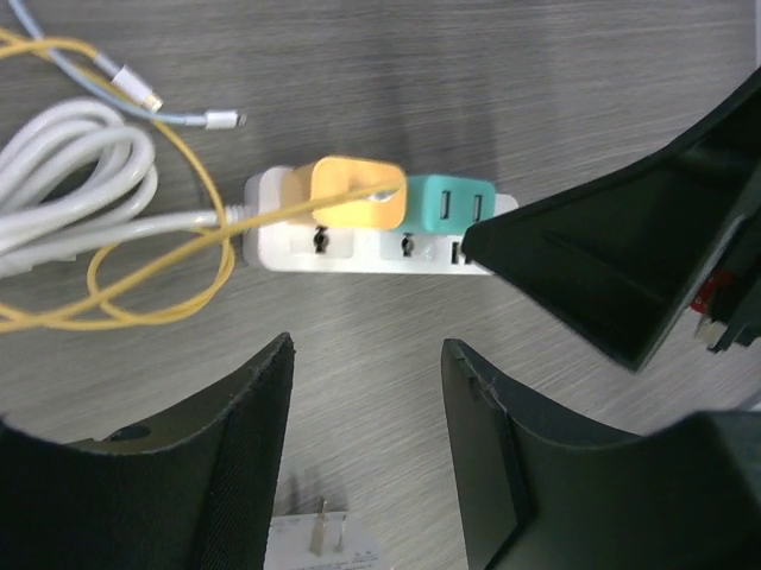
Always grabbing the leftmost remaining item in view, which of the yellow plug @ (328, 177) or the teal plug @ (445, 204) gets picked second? the teal plug
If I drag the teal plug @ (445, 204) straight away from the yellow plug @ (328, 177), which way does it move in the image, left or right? right
